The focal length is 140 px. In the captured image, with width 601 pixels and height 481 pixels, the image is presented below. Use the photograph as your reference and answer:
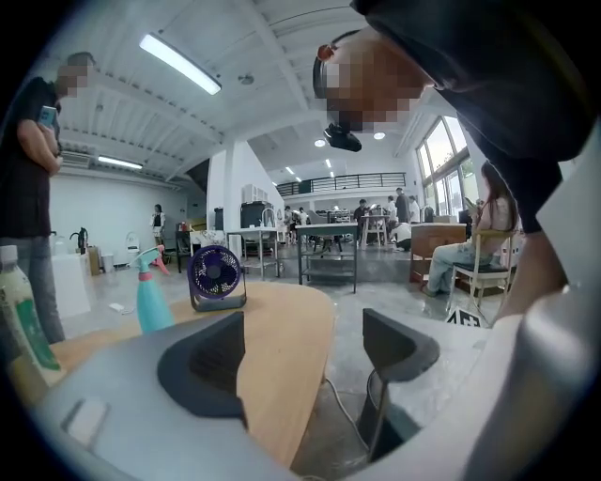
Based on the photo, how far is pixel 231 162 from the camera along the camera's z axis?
2.27m

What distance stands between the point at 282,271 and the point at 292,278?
22.1cm

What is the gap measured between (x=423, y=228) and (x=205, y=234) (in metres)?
3.00

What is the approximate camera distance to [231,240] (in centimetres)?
231.7

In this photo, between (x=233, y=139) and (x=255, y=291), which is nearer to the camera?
(x=255, y=291)

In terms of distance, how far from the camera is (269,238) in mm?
2193

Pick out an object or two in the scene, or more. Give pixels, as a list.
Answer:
- person (33, 187)

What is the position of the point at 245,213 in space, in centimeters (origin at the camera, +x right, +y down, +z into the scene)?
(-106.3, -53.6, 251.6)

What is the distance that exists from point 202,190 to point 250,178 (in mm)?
1640

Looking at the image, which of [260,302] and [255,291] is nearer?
[260,302]

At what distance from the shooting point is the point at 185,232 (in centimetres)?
243.6

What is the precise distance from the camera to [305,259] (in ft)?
6.87

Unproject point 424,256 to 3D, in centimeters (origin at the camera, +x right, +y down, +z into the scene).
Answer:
(140.5, 15.7, 133.0)

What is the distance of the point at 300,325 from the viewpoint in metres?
0.31

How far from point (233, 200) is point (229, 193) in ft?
0.45

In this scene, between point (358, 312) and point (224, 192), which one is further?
point (224, 192)

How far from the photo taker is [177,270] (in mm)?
2478

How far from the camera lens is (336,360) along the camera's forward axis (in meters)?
0.62
